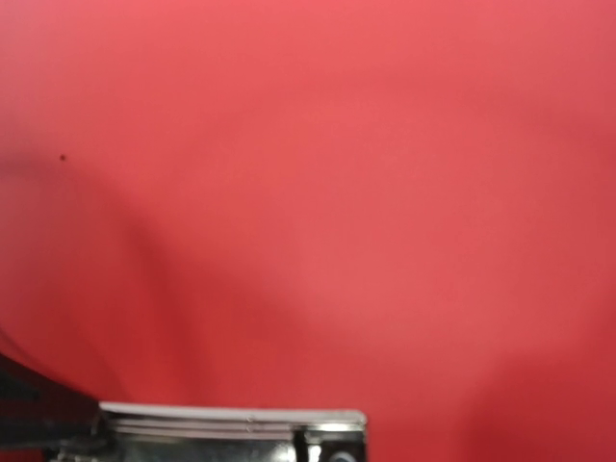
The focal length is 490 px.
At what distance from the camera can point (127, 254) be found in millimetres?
125

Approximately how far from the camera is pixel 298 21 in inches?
4.63

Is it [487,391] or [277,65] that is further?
[277,65]

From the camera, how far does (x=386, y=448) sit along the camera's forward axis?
9.3 centimetres

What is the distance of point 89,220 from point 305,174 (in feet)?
0.216

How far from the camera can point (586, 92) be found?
90 millimetres

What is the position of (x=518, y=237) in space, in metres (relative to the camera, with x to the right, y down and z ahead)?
(0.042, 0.001, 0.091)

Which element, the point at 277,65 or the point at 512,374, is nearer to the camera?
the point at 512,374

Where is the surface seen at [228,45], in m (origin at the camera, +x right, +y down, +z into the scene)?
(-0.020, -0.049, 0.124)

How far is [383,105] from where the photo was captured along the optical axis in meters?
0.106

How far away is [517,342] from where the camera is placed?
88mm

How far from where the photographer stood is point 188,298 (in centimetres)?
11.6

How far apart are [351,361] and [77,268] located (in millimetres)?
82

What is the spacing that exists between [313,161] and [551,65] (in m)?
0.056

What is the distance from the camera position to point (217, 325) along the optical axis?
0.367ft

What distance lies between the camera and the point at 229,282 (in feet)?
0.369

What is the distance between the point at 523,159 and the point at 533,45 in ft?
0.085

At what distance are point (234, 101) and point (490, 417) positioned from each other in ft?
0.303

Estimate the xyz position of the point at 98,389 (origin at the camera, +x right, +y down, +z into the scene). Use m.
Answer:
(-0.054, 0.042, 0.120)

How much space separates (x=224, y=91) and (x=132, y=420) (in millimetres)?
85

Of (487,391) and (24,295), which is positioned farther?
(24,295)
